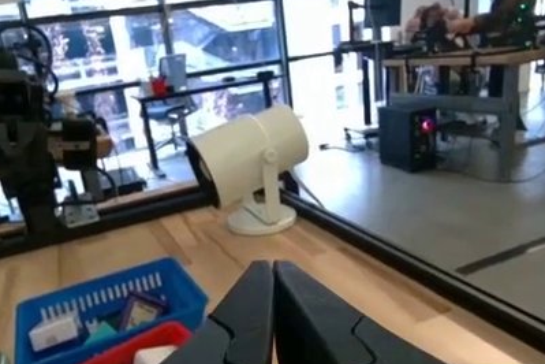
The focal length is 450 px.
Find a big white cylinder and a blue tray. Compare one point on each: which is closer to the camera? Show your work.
Big white cylinder: at (231, 145), depth: about 59.1 cm
Blue tray: at (94, 300), depth: about 43.6 cm
Comparison: 43.6 < 59.1
Answer: blue tray
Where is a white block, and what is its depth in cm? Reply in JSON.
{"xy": [55, 330], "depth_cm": 36.7}
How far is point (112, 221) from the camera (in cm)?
72.8
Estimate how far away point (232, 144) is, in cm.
59.1
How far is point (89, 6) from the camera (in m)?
3.888
